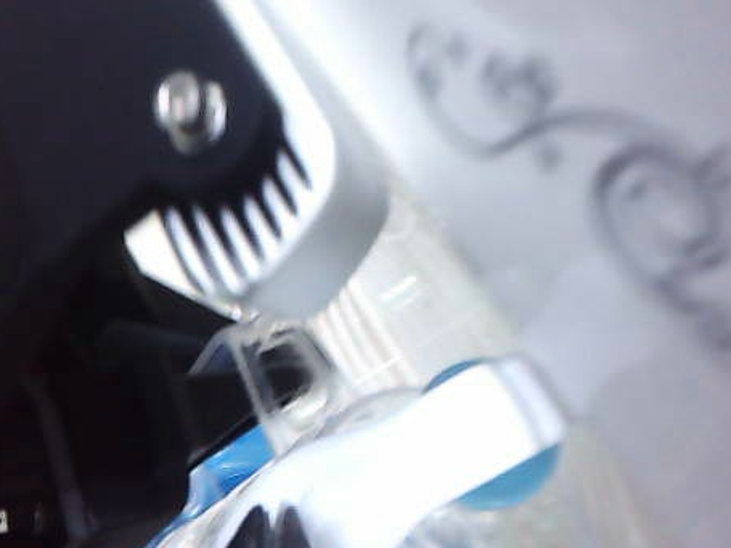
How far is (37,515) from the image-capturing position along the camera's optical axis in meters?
0.11

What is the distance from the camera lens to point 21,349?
105mm

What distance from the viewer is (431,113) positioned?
0.08 metres

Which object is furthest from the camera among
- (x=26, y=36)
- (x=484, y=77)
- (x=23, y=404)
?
(x=23, y=404)

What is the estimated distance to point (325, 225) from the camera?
0.08 m

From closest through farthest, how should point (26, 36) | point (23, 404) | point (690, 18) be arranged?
point (690, 18)
point (26, 36)
point (23, 404)

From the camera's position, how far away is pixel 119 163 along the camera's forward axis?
0.269ft

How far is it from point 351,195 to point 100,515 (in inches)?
2.63

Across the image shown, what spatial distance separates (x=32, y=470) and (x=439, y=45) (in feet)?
0.29

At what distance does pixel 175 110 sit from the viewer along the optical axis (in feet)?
0.26

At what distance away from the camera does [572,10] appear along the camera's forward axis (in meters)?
0.06

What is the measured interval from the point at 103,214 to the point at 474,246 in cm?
4.4

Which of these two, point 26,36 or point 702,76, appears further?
point 26,36

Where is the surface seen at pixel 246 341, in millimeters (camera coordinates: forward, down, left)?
(165, 15, 27)

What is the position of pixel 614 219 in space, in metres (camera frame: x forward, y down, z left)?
(0.065, -0.005, -0.022)

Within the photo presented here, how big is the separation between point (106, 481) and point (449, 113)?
81 millimetres

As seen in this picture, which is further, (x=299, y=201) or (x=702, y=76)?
(x=299, y=201)

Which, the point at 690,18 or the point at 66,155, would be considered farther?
the point at 66,155

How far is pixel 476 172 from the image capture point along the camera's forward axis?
0.08m

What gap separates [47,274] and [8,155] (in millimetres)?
17

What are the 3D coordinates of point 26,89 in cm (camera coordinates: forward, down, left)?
(9.1, -2.4, 4.4)

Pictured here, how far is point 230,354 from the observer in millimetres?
160
